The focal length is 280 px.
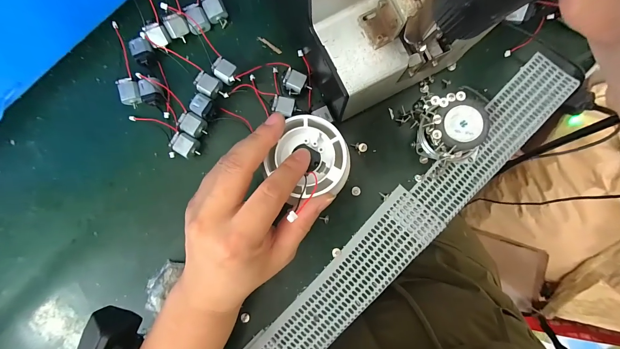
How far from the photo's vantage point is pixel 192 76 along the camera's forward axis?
259mm

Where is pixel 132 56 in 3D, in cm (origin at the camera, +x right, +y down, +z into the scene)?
(-16.9, -11.2, 26.4)

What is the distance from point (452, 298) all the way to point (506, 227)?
577 millimetres

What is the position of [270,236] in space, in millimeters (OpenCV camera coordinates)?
(-26, 41, 186)

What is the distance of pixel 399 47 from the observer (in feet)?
0.614

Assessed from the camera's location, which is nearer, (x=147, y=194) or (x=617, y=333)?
(x=147, y=194)

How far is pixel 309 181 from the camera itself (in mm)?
187

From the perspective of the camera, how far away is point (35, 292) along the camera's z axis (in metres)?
0.279

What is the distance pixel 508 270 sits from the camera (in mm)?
847

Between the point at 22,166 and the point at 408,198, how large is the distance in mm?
381

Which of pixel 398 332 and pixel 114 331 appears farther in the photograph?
pixel 398 332

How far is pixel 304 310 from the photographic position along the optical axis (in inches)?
10.10

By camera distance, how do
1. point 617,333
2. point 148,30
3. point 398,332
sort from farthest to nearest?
point 617,333
point 398,332
point 148,30

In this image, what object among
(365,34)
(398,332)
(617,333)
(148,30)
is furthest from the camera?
(617,333)

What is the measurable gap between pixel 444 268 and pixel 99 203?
40.7 cm

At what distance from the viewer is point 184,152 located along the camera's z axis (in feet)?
0.855

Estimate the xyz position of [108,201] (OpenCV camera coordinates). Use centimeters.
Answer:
(-20.1, 2.7, 27.8)

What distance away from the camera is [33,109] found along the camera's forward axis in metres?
0.273

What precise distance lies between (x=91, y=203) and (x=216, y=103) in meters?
0.160

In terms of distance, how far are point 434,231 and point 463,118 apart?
0.102m

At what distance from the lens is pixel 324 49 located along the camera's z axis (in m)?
0.190

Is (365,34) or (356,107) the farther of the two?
(356,107)

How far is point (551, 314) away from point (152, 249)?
3.083 ft
